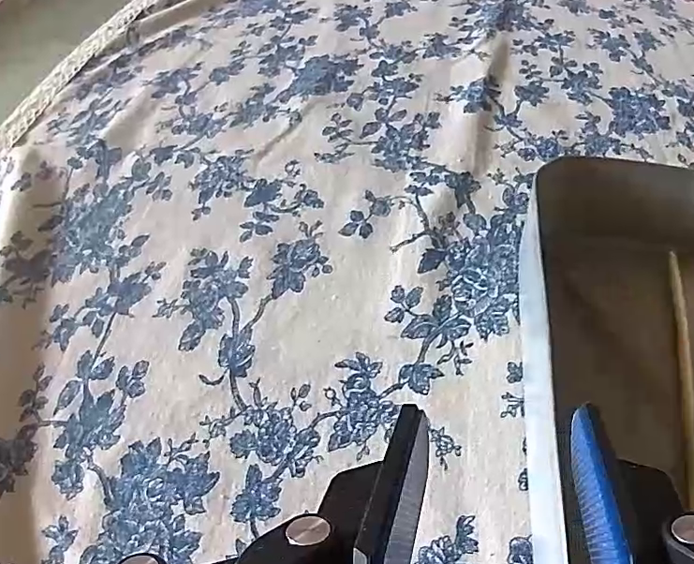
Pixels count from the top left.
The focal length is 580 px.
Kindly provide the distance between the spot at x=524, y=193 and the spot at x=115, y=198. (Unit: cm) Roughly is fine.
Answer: Looks like 24 cm.
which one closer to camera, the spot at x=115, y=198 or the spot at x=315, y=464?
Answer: The spot at x=315, y=464 is closest.
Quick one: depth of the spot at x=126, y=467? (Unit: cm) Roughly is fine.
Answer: About 22 cm from the camera.
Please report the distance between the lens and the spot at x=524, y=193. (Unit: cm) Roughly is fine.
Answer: 31 cm.
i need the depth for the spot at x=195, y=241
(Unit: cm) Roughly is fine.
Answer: Maybe 30 cm.
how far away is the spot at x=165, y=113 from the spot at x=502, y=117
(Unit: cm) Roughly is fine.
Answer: Approximately 24 cm.
